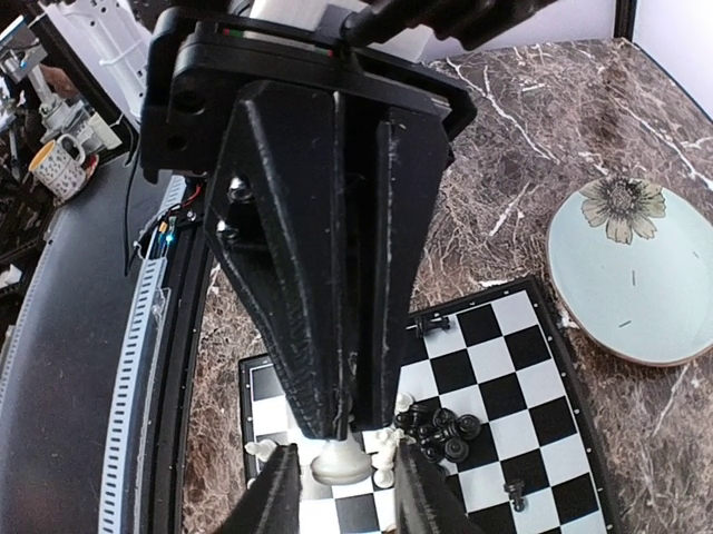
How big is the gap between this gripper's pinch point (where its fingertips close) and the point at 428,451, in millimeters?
173

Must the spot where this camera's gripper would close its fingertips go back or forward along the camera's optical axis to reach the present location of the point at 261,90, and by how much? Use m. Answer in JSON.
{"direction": "back", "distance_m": 0.021}

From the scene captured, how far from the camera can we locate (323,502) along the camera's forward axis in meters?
0.26

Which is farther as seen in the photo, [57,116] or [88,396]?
[57,116]

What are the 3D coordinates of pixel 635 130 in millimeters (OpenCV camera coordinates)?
(366, -173, 366)

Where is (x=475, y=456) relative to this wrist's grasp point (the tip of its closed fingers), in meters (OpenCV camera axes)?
(0.094, 0.086, 0.152)

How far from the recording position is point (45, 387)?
1.414ft

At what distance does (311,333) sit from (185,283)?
1.360 ft

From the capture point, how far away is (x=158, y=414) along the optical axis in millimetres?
359

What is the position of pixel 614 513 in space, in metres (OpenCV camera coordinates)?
(0.192, 0.176, 0.186)

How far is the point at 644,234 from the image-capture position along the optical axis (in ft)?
0.96

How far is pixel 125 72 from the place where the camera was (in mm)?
341

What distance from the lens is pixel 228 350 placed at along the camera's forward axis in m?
0.38

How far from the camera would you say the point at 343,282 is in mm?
81

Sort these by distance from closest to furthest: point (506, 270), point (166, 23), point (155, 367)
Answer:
point (166, 23) → point (506, 270) → point (155, 367)

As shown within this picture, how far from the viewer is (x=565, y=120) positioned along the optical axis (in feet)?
1.34

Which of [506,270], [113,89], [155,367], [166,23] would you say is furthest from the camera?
[113,89]

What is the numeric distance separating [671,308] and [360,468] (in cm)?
32.6

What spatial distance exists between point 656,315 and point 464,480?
0.707 ft

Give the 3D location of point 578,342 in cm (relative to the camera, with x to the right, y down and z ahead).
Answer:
(19.6, 6.3, 27.7)

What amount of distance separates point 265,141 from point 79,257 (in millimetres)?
670

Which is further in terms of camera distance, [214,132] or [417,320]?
[417,320]

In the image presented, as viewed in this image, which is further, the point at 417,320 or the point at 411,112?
the point at 417,320

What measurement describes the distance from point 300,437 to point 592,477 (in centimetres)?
23.1

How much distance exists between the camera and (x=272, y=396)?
318 mm

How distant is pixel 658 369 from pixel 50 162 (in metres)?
1.01

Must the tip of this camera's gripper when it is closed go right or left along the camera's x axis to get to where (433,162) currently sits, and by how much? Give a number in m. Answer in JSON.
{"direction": "right", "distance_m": 0.022}
